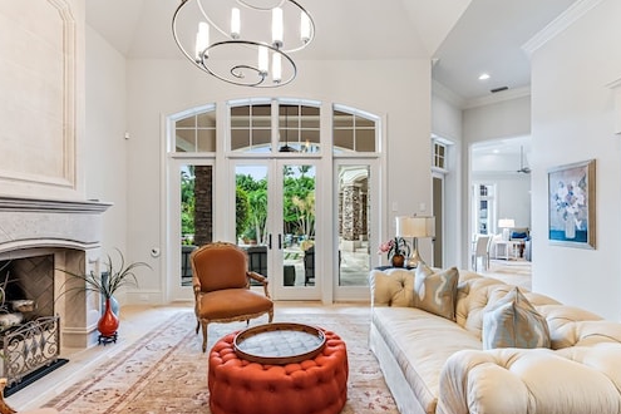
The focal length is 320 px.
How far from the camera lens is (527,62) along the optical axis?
16.4 feet

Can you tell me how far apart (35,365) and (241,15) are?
184 inches

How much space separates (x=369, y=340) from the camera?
318 cm

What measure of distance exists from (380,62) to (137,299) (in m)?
5.23

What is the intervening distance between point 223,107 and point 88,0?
6.53ft

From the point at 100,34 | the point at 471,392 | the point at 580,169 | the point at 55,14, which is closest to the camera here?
the point at 471,392

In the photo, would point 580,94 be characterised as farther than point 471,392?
Yes

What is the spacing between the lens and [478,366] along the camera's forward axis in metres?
1.18

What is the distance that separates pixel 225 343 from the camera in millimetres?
2256

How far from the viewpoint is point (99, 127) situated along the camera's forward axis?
171 inches

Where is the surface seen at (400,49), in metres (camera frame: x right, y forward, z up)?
(1.36, 4.98, 2.38)

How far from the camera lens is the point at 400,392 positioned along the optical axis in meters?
2.07

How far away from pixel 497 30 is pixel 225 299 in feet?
15.4

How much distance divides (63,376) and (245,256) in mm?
1934

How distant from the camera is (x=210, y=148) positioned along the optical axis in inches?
203

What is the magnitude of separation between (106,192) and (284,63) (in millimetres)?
3237

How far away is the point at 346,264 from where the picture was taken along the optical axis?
513cm

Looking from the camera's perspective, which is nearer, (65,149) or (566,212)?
(65,149)

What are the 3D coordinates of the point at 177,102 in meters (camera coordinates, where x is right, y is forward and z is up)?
(-2.07, 5.03, 1.62)

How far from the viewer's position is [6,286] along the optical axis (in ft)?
9.87

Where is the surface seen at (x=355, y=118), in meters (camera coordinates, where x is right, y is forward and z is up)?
(0.72, 5.26, 1.42)

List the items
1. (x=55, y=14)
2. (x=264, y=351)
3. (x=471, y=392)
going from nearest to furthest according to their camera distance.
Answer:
1. (x=471, y=392)
2. (x=264, y=351)
3. (x=55, y=14)

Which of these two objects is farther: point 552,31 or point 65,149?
point 552,31
